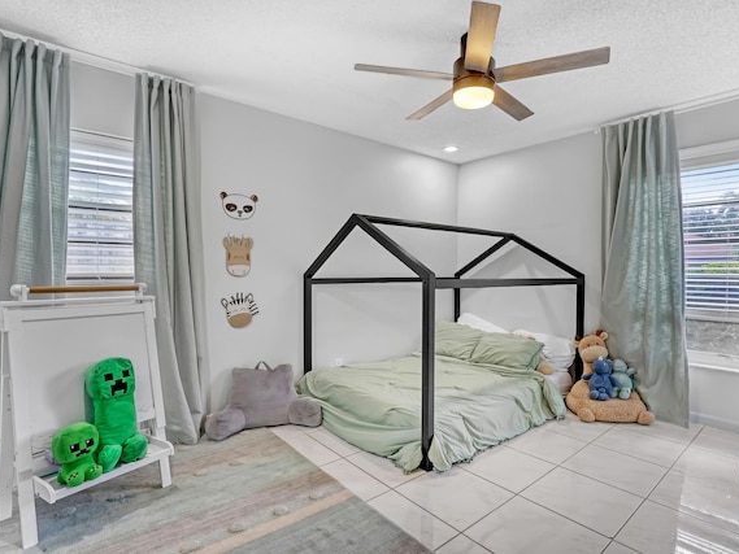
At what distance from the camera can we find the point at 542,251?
3607 mm

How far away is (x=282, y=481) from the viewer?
2.11m

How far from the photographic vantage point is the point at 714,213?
2.81 m

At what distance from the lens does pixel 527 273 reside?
152 inches

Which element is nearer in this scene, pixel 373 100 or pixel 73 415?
pixel 73 415

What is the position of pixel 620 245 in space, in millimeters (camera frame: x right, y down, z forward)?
(2015, -250, 3100)

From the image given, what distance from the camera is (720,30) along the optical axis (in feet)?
6.33

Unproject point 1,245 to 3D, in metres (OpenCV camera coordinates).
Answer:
(-1.87, -0.16, 2.06)

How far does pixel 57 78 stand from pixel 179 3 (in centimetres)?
93

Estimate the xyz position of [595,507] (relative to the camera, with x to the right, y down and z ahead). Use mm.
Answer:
(1083, 1105, 1851)

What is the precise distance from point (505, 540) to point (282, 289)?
2.25 metres

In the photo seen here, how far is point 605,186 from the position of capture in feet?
10.6

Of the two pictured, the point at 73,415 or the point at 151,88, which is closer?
the point at 73,415

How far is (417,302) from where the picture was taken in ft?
13.6

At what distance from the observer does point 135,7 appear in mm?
1893

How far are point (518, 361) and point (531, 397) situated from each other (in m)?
0.36

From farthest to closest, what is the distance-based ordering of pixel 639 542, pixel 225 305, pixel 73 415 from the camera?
pixel 225 305 → pixel 73 415 → pixel 639 542

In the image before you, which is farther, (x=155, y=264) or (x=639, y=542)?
(x=155, y=264)

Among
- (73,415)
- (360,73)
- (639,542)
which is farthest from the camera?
(360,73)

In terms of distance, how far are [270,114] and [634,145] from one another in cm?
287

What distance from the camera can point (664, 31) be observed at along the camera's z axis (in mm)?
1956

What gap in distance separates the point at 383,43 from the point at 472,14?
2.50 ft

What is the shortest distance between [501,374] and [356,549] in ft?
6.36
